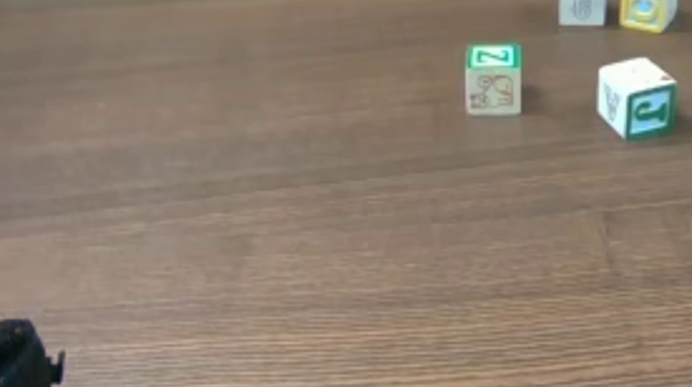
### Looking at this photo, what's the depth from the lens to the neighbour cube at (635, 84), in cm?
42.7 cm

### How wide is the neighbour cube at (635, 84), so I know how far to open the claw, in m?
0.039 m

